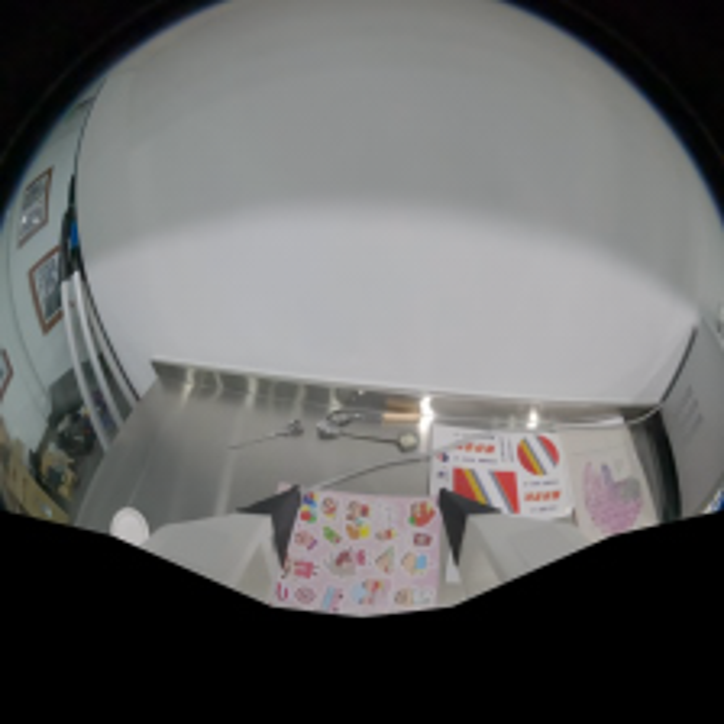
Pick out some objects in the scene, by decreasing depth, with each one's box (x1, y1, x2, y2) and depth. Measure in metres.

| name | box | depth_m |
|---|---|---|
| metal utensil | [326, 407, 420, 427] | 0.429 |
| metal utensil | [229, 420, 304, 449] | 0.417 |
| metal utensil | [317, 420, 420, 452] | 0.405 |

